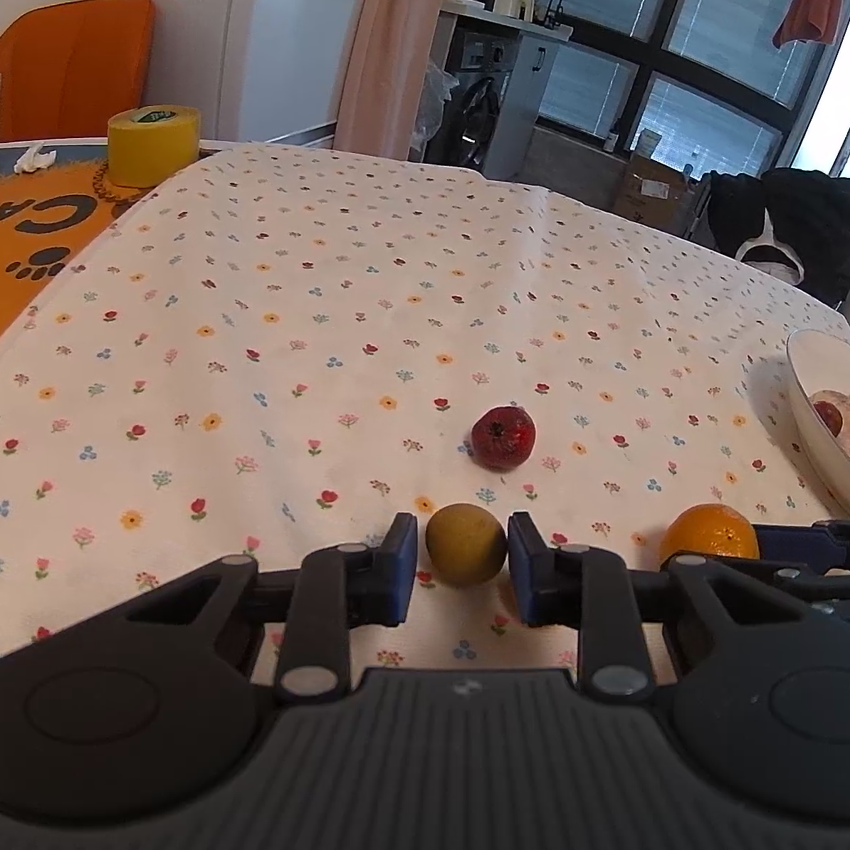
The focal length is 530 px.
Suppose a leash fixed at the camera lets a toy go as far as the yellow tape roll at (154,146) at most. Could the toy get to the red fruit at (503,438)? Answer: Yes.
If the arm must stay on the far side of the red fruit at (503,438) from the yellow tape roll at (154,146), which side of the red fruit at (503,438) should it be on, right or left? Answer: Right.
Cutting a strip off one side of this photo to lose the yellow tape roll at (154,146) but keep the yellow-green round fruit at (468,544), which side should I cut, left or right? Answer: Left.
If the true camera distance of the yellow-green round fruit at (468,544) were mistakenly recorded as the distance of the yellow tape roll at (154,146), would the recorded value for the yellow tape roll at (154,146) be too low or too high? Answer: Too low.
